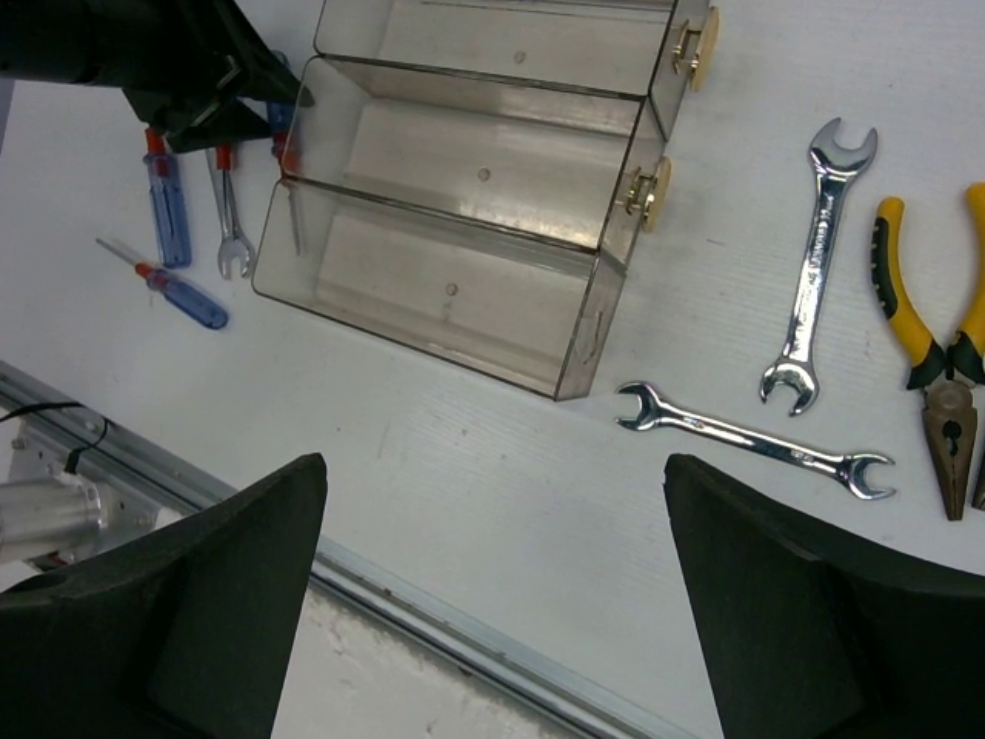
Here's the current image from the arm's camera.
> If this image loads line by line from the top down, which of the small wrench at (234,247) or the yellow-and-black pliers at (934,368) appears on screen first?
The small wrench
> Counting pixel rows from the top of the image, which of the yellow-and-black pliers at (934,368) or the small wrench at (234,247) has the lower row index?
The small wrench
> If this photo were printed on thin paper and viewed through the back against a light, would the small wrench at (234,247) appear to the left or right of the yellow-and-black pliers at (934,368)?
Right
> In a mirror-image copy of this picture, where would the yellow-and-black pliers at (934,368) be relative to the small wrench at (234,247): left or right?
Left
